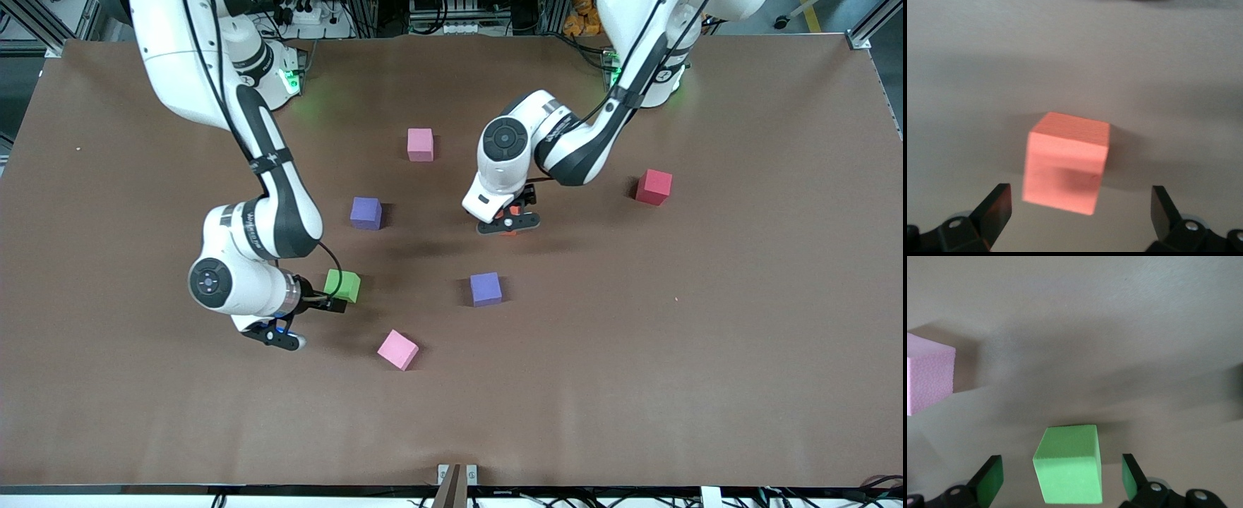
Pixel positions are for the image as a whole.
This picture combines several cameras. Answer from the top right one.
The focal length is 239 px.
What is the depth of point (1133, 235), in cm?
26.3
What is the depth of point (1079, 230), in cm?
26.7
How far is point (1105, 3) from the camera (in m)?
0.206
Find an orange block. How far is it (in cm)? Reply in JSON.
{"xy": [1067, 163], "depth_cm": 17.9}
